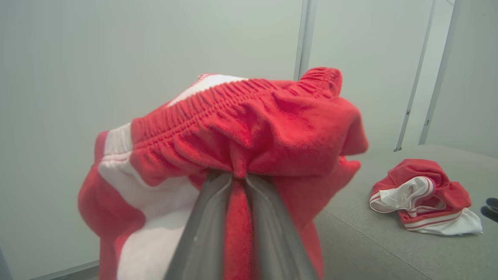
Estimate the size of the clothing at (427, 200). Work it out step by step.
Physical size: about 14.6 cm
Edges: (424, 232), (431, 160)
Size in pixels = sqrt((431 - 424)^2 + (232 - 160)^2) = 72 px
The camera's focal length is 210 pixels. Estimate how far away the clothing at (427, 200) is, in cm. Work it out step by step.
Depth = focal length * physical size / size in pixels = 210 * 14.6 / 72 = 42.6 cm
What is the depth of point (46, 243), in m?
0.529
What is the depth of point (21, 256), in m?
0.505
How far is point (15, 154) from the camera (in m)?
0.451
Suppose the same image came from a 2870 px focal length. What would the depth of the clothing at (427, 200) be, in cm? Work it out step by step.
Depth = focal length * physical size / size in pixels = 2870 * 14.6 / 72 = 582.0 cm
